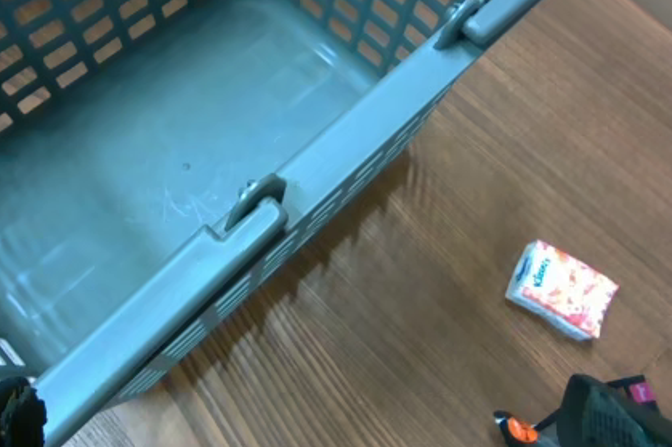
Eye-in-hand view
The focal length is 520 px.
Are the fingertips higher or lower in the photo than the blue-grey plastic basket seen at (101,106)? lower
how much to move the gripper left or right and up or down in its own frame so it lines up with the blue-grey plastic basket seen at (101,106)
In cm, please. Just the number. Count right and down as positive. (-16.7, 3.3)
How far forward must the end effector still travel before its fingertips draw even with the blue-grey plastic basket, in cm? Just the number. 36.1
